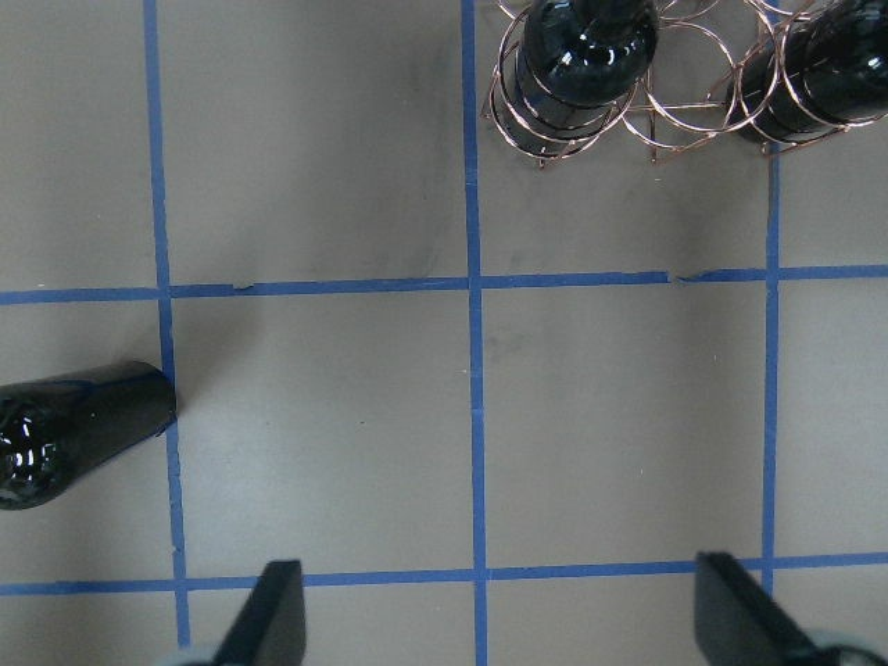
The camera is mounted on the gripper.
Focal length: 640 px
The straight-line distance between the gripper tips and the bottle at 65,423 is three hundred eleven millimetres.
